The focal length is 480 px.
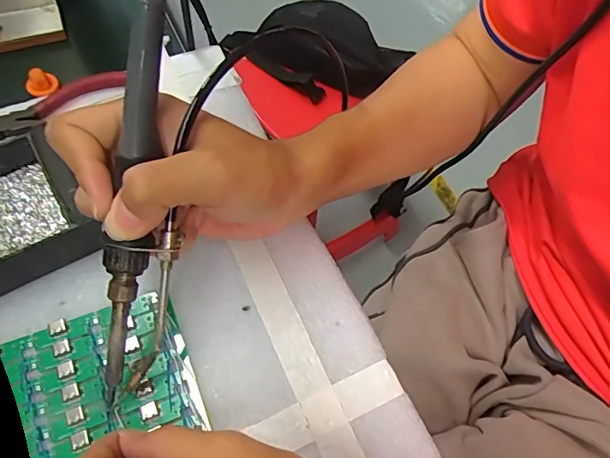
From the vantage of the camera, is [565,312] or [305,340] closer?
[305,340]

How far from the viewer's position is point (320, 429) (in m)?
0.234

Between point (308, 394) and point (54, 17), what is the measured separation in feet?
1.073

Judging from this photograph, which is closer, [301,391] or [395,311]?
[301,391]

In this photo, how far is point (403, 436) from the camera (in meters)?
0.237

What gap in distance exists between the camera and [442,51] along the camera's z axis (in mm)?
380

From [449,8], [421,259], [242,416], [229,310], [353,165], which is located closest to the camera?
[242,416]

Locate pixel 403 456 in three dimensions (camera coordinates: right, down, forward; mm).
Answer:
(48, 111, 233)

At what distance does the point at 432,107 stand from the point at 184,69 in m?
0.175

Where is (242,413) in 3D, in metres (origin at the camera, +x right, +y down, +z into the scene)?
(-0.031, 0.091, 0.236)

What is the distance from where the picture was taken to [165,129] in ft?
0.713

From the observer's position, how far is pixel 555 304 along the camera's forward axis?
1.217 feet

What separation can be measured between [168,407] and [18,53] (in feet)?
0.932

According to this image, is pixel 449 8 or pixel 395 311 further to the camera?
pixel 449 8

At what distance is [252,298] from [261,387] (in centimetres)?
4.8

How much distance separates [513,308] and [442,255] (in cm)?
7.6

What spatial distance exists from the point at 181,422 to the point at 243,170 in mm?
126

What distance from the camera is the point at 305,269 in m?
0.280

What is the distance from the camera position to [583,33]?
0.873 ft

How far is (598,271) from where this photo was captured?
12.96 inches

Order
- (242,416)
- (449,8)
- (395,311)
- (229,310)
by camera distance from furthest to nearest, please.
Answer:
(449,8) → (395,311) → (229,310) → (242,416)

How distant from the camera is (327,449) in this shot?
230 millimetres

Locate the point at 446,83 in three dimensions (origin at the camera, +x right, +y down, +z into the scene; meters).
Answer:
(0.102, -0.104, 0.344)
